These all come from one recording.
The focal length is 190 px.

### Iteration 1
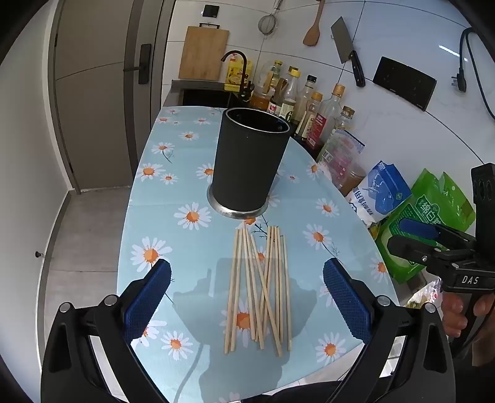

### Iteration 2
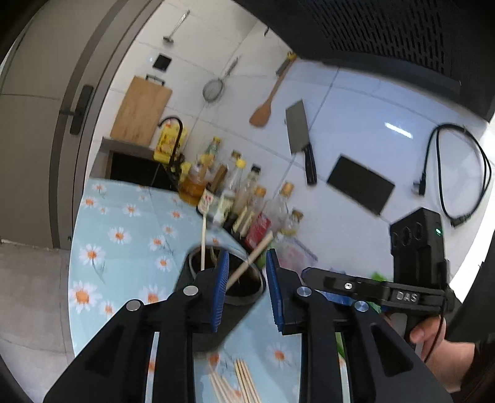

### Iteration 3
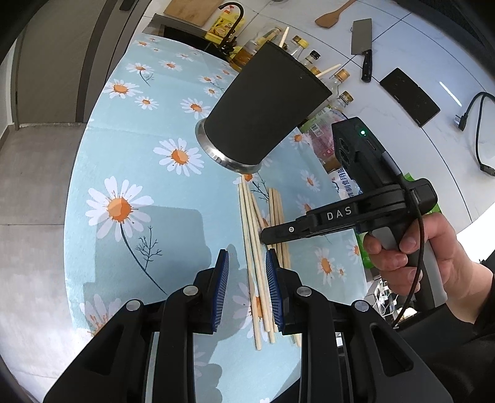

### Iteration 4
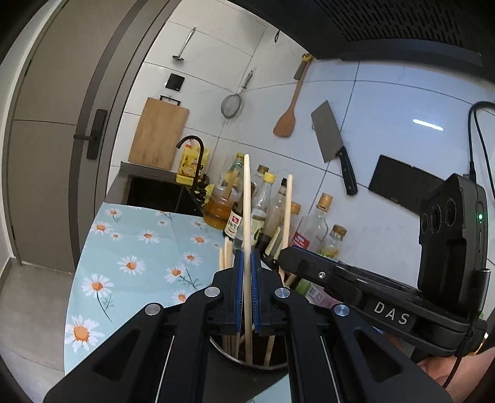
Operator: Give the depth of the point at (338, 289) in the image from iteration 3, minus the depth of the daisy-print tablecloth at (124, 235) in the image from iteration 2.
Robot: -117 mm
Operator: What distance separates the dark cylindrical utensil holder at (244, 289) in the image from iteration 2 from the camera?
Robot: around 241 mm
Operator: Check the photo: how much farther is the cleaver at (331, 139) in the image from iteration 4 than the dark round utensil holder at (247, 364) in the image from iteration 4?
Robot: around 363 mm
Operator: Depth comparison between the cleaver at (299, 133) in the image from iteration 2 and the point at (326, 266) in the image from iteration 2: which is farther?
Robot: the cleaver at (299, 133) in the image from iteration 2
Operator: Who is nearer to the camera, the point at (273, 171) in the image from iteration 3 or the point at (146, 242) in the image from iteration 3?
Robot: the point at (146, 242) in the image from iteration 3
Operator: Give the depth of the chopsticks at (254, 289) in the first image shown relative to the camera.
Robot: around 245 mm
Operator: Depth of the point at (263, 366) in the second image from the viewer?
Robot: around 252 mm
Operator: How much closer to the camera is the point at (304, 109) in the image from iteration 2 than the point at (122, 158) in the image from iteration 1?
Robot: 688 mm
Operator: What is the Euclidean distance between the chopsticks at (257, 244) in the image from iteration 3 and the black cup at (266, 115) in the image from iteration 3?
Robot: around 147 mm
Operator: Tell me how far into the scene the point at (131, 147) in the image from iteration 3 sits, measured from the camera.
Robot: around 169 mm
